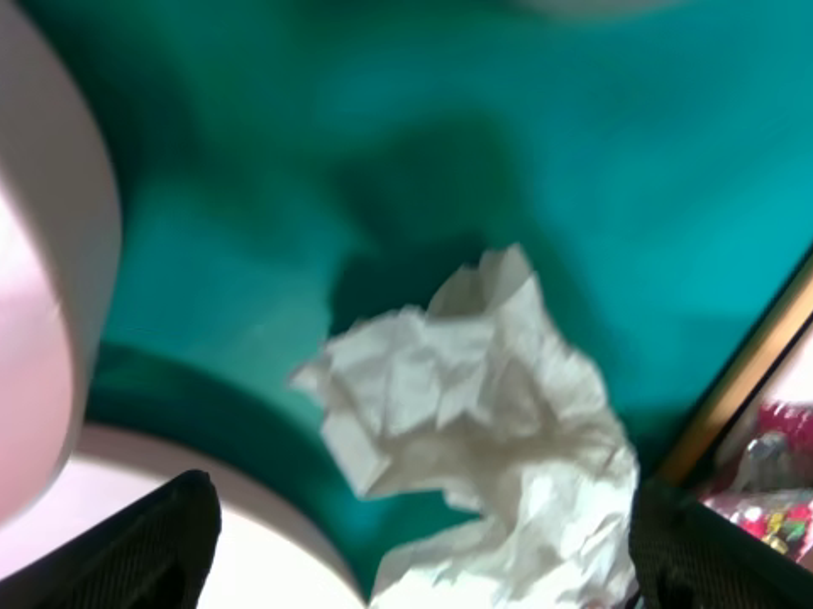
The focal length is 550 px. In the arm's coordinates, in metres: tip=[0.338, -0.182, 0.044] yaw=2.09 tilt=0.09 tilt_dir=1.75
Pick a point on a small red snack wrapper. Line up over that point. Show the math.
Small red snack wrapper: at (810, 467)
Going straight down, the gripper lands at: (416, 445)
Offset right in the picture ~ 0.101 m
Offset up in the picture ~ -0.024 m
Picture right, in the arm's axes = (cos(yaw), sin(yaw)) = (cos(2.09), sin(2.09)) = (-0.496, 0.868)
Picture up, in the arm's axes = (-sin(yaw), cos(yaw)) = (-0.868, -0.496)
Move = offset right * picture right + offset up * picture up = 0.101 * (-0.496, 0.868) + (-0.024) * (-0.868, -0.496) = (-0.029, 0.100) m
Goal = tip + move = (0.338, -0.182) + (-0.029, 0.100) = (0.309, -0.082) m
Length of the move = sqrt((-0.029)**2 + 0.100**2) = 0.104 m
Lined up already (within 0.02 m)? 0.104 >= 0.02, so no
